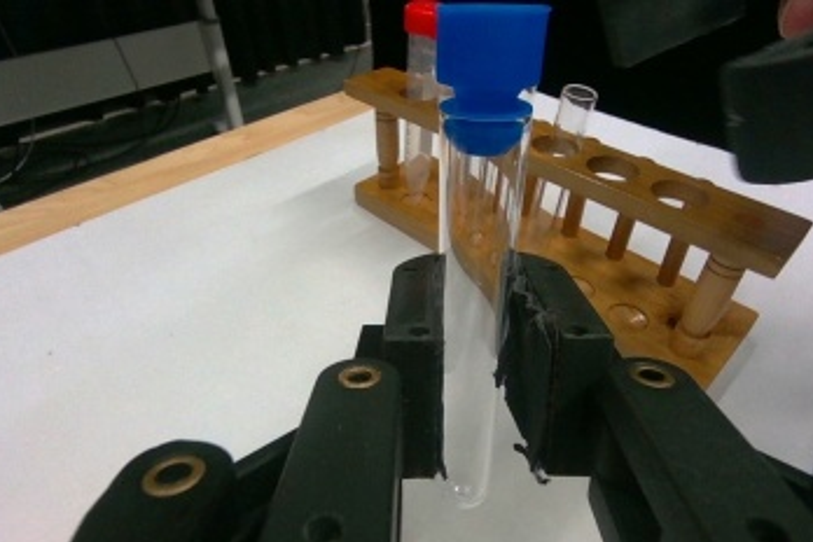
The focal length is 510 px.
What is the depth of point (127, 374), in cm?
24.0
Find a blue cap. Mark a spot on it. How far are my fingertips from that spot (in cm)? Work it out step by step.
Where the fingertips would meet: at (470, 315), depth ~ 11.4 cm
Blue cap: at (491, 33), depth ~ 5.8 cm
Forward = object depth - fingertip depth = 5.8 - 11.4 = -5.6 cm
Right of the fingertips ~ -0.2 cm
Down from the fingertips ~ -3.6 cm
Distance = sqrt(forward**2 + right**2 + down**2) = sqrt((-5.6)**2 + (-0.2)**2 + (-3.6)**2) = 6.7 cm
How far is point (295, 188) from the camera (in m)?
0.368
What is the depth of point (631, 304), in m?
0.256
